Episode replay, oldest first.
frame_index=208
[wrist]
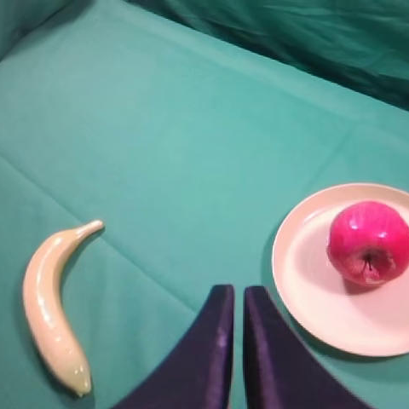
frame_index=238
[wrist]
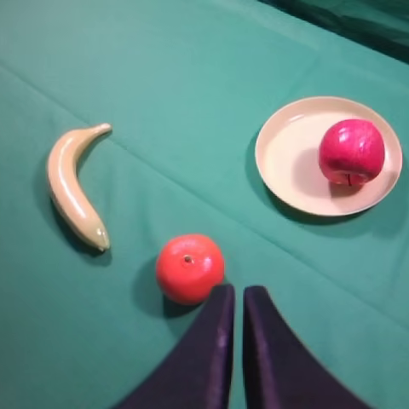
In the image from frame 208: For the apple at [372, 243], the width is 3.0 inches.
